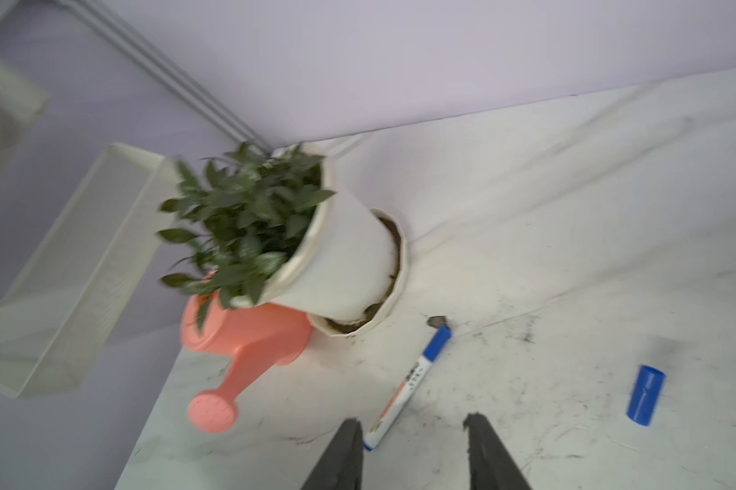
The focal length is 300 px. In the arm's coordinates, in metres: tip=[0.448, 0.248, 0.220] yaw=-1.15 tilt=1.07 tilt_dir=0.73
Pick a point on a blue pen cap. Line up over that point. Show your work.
Blue pen cap: pixel (651, 378)
Spot straight below the gripper: (532, 445)
Error right in the picture ≈ 0.089 m
Error up in the picture ≈ 0.038 m
Picture right, in the arm's axes = (cos(yaw), sin(yaw)) = (cos(-1.15), sin(-1.15)) = (0.408, -0.913)
Picture up, in the arm's axes = (-sin(yaw), cos(yaw)) = (0.913, 0.408)
Move = error right * picture right + error up * picture up = 0.089 * (0.408, -0.913) + 0.038 * (0.913, 0.408) = (0.071, -0.066) m
Goal = tip + move = (0.448, 0.248) + (0.071, -0.066) = (0.519, 0.182) m
Length of the move = sqrt(0.071^2 + (-0.066)^2) = 0.097 m
Already lined up (within 0.02 m)? 0.097 >= 0.02, so no
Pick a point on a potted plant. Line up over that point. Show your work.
Potted plant: pixel (290, 246)
Spot straight below the gripper: (532, 445)
Error right in the picture ≈ -0.142 m
Error up in the picture ≈ 0.133 m
Picture right, in the arm's axes = (cos(yaw), sin(yaw)) = (cos(-1.15), sin(-1.15)) = (0.408, -0.913)
Picture up, in the arm's axes = (-sin(yaw), cos(yaw)) = (0.913, 0.408)
Move = error right * picture right + error up * picture up = -0.142 * (0.408, -0.913) + 0.133 * (0.913, 0.408) = (0.063, 0.184) m
Goal = tip + move = (0.448, 0.248) + (0.063, 0.184) = (0.511, 0.432) m
Length of the move = sqrt(0.063^2 + 0.184^2) = 0.194 m
Already lined up (within 0.02 m)? 0.194 >= 0.02, so no
